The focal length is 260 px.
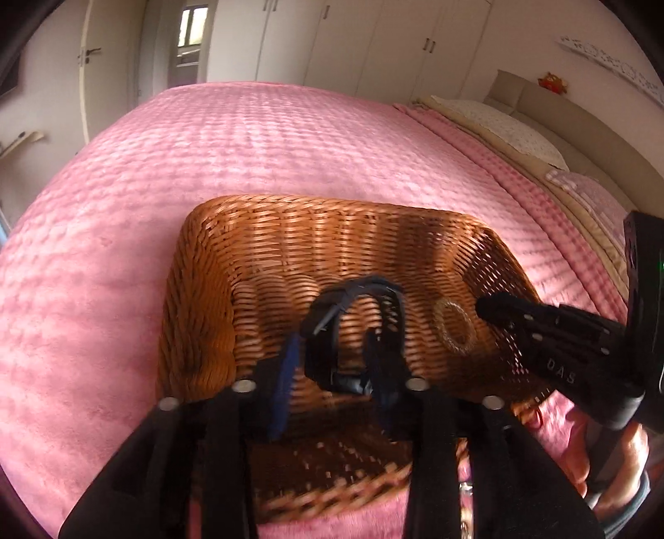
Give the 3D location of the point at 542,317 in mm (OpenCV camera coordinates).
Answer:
(148, 30, 133)

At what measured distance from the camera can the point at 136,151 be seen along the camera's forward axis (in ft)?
0.995

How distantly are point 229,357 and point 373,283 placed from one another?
9.6cm

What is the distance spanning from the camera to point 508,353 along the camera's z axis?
0.191 meters

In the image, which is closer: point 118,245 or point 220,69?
point 118,245

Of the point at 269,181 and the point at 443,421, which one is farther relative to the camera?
the point at 269,181

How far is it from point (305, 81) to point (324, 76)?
146mm

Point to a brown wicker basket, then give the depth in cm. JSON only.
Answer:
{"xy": [265, 231], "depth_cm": 18.8}

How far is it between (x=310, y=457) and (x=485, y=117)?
138.2cm

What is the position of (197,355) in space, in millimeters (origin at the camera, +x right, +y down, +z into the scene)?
(-65, 39, 107)

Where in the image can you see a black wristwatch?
(353, 299)

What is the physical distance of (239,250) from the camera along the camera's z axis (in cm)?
18.4

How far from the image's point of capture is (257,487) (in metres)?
0.070

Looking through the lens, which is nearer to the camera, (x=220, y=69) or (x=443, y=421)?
(x=443, y=421)

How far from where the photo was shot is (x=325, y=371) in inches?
4.74

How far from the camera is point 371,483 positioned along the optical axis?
0.249 ft

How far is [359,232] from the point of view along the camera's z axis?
211 millimetres

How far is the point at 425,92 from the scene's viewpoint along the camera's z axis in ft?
5.496

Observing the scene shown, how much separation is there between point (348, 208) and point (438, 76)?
2.316m

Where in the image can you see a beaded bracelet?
(454, 331)
